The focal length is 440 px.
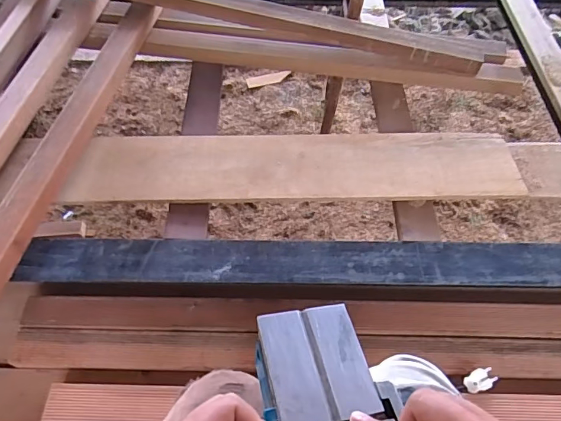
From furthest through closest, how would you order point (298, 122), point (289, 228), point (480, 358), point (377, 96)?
point (298, 122) > point (289, 228) > point (377, 96) > point (480, 358)

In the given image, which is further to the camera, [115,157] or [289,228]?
[289,228]

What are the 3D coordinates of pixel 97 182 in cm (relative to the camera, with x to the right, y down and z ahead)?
(-40.7, -6.4, 98.2)

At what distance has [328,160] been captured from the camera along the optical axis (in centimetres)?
104.0

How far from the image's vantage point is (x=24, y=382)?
0.865 m

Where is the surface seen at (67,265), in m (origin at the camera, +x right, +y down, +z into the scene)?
(-0.435, 0.112, 0.902)

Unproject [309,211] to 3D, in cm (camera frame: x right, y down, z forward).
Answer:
(14.1, 0.2, 210.4)

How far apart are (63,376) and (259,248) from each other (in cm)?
45.3

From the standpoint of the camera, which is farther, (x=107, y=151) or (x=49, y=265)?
(x=107, y=151)

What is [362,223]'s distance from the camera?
2070 millimetres

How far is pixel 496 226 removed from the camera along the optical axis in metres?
2.091

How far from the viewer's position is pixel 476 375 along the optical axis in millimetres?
827

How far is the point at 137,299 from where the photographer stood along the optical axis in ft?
2.995

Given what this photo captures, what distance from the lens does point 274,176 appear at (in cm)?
101.0

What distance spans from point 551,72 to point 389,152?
64.0 centimetres

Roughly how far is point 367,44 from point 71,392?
107.8 cm

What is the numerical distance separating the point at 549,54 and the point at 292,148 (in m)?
0.920

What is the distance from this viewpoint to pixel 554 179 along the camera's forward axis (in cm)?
105.9

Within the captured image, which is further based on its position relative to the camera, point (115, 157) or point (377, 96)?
point (377, 96)

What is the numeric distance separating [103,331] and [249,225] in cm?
117.9

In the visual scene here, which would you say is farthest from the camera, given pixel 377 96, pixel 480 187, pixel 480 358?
pixel 377 96

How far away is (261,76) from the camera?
267.0cm

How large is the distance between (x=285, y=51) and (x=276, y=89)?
4.511 feet
